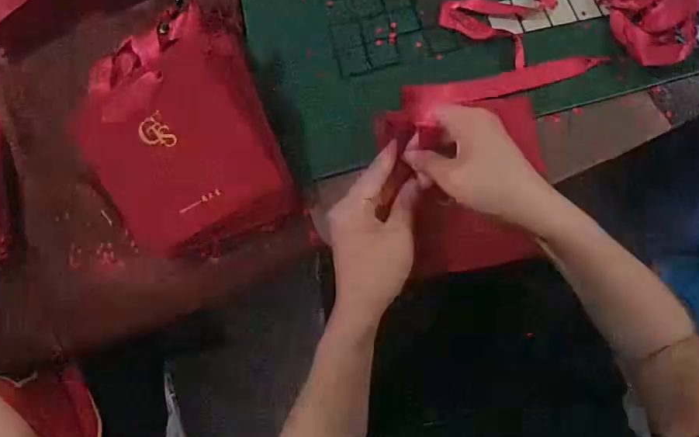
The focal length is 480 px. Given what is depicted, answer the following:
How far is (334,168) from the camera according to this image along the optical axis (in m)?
0.42

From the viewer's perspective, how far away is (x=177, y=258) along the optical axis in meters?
0.45

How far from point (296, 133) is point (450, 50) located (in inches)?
6.39

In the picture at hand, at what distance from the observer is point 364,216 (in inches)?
13.54

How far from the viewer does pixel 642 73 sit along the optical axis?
1.253ft

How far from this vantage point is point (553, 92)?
15.52 inches

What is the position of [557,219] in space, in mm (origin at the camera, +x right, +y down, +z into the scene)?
(146, 4, 314)

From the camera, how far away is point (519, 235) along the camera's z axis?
36.4cm

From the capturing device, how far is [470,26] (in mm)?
407

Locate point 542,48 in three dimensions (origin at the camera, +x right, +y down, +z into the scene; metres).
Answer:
(0.182, -0.156, 0.401)

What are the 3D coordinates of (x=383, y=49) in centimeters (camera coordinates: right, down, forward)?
(3.1, -15.6, 42.2)

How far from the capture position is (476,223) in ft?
1.20

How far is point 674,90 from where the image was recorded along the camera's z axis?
0.38 meters
